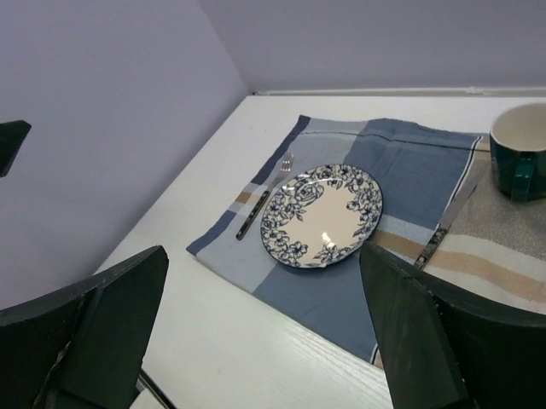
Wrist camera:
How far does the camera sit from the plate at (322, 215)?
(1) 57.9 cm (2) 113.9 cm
(1) 57.9 cm
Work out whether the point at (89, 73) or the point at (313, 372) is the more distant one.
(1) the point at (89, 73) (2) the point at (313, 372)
(1) the point at (89, 73)
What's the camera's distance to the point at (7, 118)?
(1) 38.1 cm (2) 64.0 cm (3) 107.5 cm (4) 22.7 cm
(2) 64.0 cm
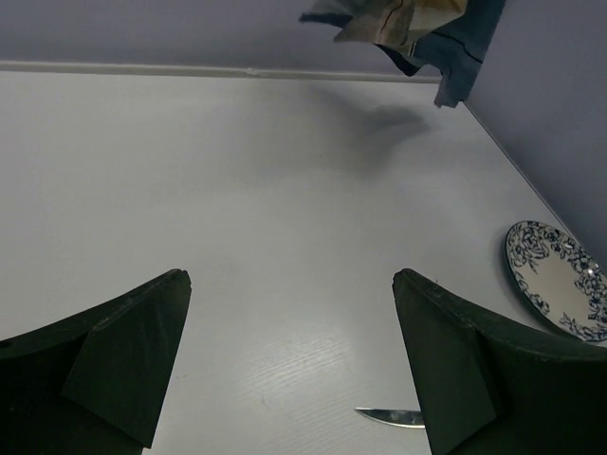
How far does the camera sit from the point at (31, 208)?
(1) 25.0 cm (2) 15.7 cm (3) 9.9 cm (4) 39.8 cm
(4) 39.8 cm
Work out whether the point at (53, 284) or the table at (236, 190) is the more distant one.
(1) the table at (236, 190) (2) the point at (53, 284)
(1) the table at (236, 190)
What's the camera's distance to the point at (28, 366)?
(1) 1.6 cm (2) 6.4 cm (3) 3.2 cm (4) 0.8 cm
(2) 6.4 cm
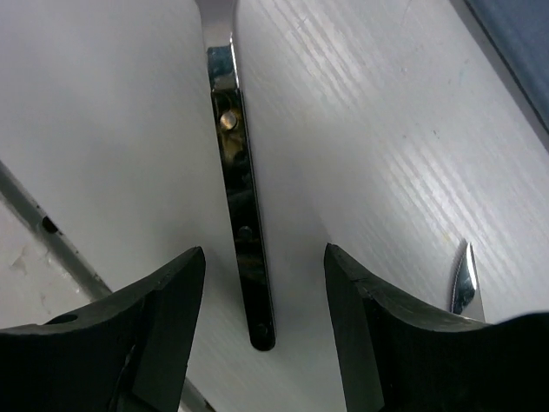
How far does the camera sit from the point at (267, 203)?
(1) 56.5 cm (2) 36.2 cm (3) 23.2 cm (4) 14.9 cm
(4) 14.9 cm
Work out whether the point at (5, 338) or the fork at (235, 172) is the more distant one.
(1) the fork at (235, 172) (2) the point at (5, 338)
(1) the fork at (235, 172)
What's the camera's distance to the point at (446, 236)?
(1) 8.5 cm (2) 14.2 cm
(2) 14.2 cm
